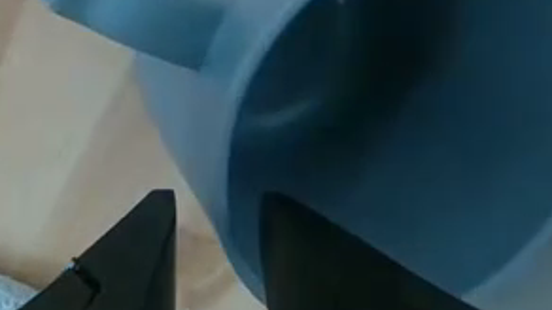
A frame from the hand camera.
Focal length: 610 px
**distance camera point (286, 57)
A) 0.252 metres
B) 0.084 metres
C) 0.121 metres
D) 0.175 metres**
D

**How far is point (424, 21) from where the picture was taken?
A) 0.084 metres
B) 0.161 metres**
B

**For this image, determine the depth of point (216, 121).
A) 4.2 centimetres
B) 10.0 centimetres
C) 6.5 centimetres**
B

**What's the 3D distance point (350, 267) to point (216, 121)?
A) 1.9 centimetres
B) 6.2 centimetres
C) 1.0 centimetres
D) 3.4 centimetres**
D

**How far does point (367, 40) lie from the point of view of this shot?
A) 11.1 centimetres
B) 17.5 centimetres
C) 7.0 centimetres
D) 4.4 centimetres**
B

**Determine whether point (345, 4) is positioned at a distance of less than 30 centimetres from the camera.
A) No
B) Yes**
B

